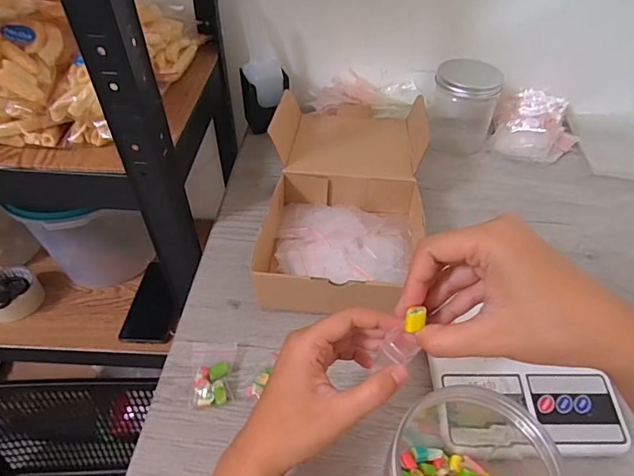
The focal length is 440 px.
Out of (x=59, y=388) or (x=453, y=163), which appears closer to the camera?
(x=453, y=163)

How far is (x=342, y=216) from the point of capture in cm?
52.1

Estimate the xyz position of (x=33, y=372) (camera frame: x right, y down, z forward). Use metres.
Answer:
(-0.648, 0.308, 1.037)

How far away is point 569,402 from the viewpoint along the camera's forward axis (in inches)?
14.17

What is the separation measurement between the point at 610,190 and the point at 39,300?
92.9 cm

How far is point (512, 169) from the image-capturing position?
24.06 inches

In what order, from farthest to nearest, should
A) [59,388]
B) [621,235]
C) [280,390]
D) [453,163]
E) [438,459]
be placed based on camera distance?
[59,388] > [453,163] > [621,235] > [438,459] > [280,390]

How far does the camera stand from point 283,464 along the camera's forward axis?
10.39 inches

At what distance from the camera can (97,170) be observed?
1.517 feet

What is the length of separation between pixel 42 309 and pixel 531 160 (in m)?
0.839

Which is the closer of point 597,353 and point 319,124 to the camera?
point 597,353

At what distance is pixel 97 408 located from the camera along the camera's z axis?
1.021 meters

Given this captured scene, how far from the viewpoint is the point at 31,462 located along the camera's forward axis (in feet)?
3.501

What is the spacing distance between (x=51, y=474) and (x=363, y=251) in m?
1.072

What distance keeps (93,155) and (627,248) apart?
24.08 inches

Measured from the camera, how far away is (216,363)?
1.299ft

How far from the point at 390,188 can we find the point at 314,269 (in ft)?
0.455

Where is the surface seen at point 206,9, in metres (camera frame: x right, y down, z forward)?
(-0.154, -0.321, 0.630)

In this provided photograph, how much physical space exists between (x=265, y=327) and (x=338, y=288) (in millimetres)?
86

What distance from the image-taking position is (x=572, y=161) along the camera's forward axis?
621 mm

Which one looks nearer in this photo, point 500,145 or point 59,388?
point 500,145

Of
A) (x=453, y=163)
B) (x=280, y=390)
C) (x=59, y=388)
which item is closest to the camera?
(x=280, y=390)

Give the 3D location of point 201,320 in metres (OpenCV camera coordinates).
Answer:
(-0.113, 0.081, 0.440)
